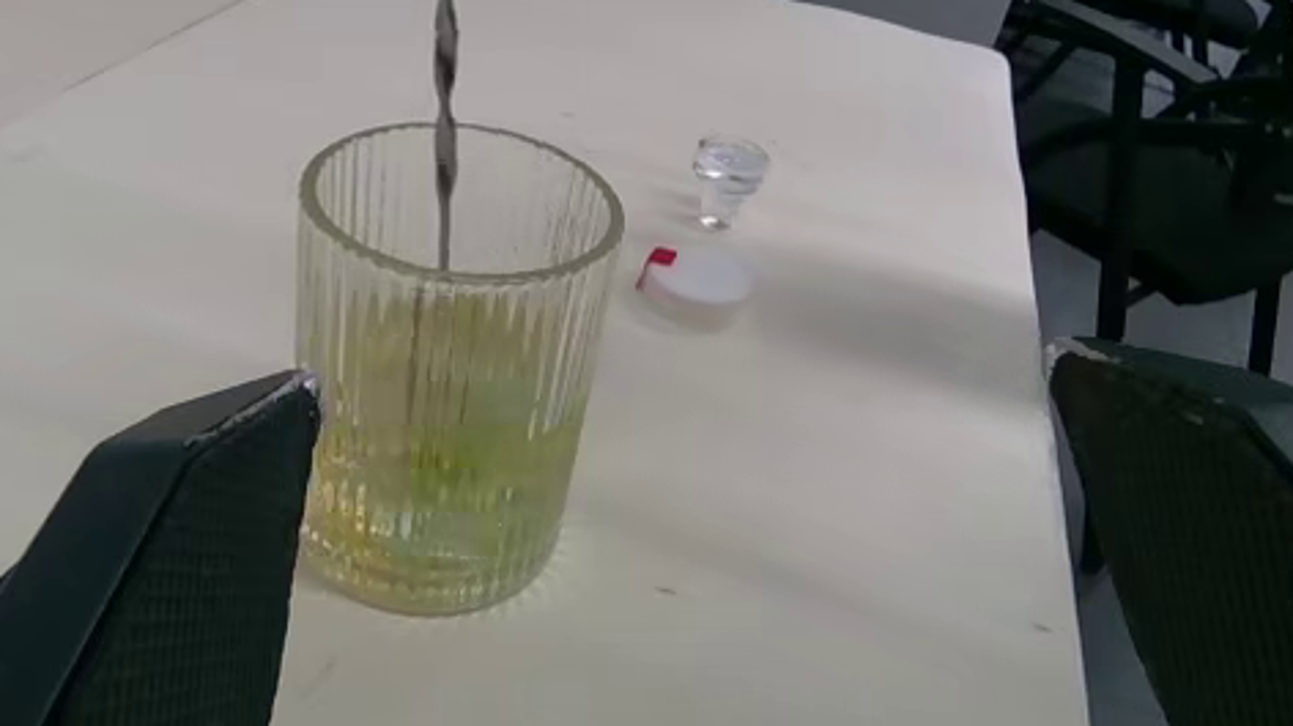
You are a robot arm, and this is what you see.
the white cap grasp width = 0.041 m
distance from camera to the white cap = 0.387 m
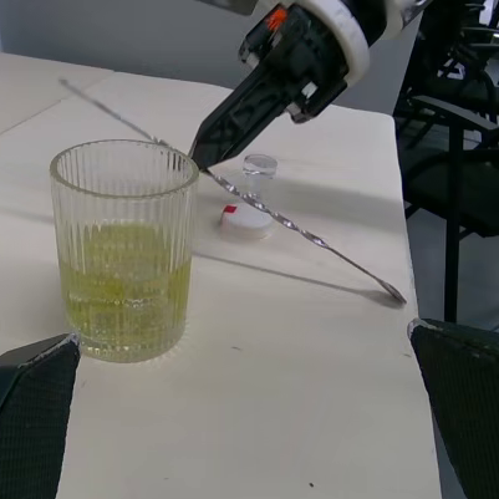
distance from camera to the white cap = 0.377 m
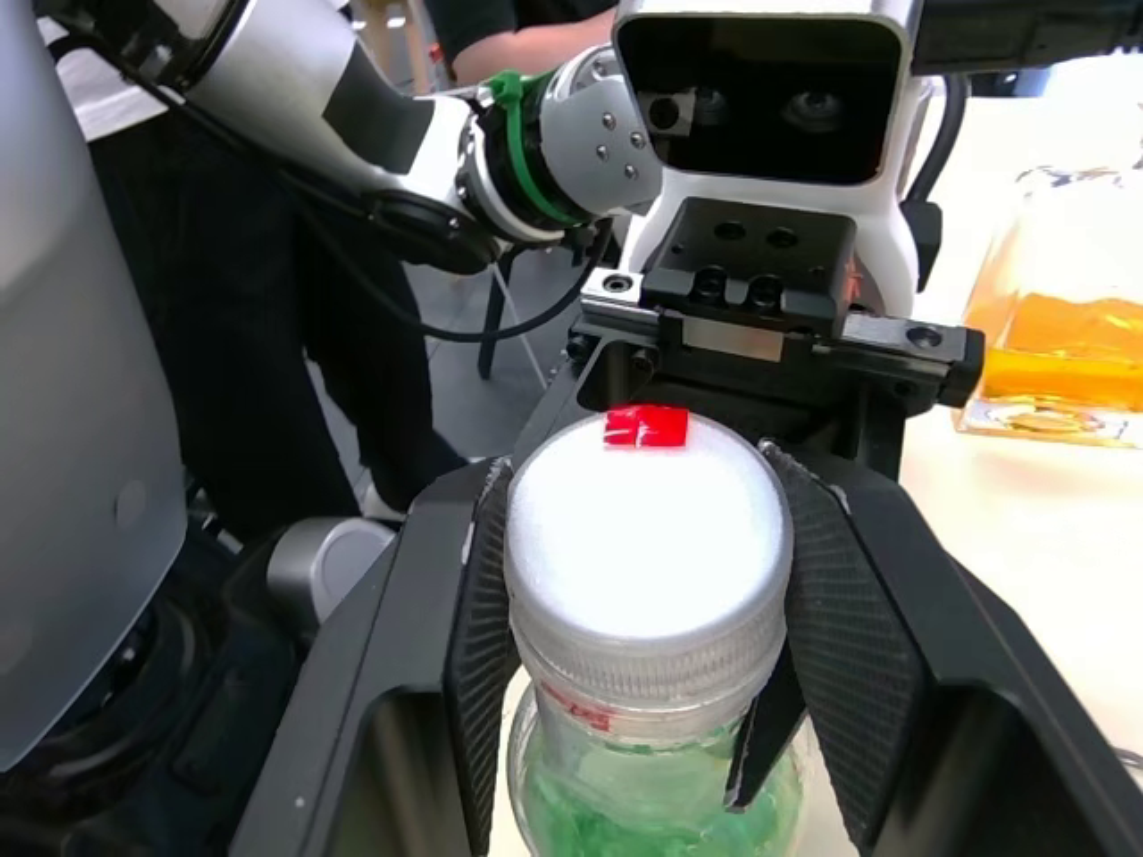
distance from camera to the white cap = 0.079 m
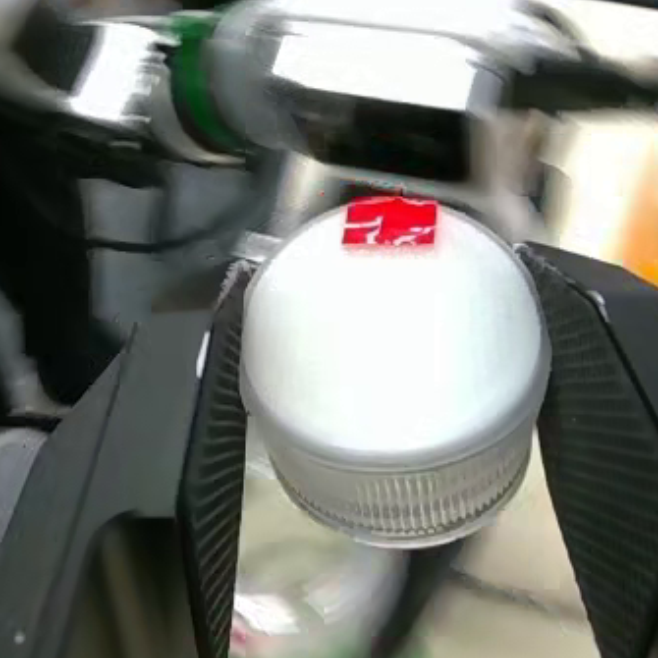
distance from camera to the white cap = 0.082 m
